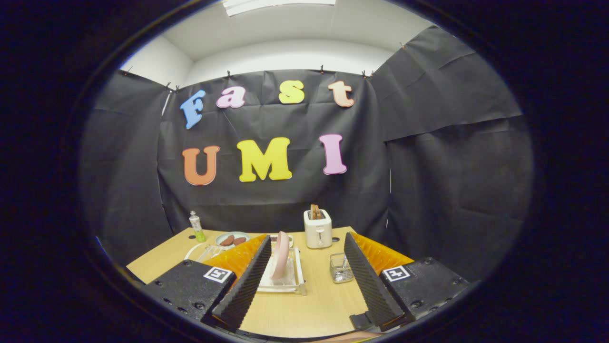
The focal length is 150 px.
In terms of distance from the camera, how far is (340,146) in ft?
3.317

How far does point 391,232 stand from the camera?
3.188ft

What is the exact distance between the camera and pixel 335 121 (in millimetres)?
1019

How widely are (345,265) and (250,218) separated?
715 millimetres

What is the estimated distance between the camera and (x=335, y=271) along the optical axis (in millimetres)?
394

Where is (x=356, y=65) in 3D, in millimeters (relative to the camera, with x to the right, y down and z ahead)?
(461, -1224, 1057)

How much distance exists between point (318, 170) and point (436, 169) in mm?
725

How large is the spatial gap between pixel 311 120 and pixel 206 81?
1.024 meters

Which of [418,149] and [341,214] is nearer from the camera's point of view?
[418,149]

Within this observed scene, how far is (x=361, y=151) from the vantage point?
104.1cm

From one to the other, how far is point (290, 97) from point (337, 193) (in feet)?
2.781

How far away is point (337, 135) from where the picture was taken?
39.66 inches

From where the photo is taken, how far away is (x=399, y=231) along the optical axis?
2.875ft

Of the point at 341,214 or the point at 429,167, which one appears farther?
the point at 341,214

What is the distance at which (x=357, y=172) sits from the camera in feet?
3.414

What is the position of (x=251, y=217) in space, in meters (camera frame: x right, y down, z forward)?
(-0.380, 0.322, 0.934)

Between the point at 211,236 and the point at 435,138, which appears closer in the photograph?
the point at 435,138

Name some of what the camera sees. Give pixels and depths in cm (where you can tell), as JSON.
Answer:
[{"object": "wire basket", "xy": [340, 267]}, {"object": "light wooden desk", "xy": [314, 300]}, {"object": "white dish rack", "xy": [285, 279], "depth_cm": 41.1}, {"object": "pink plate", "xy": [281, 254]}, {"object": "white toaster", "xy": [318, 229], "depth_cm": 66.2}, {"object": "green-capped bottle", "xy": [196, 226], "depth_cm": 62.6}]
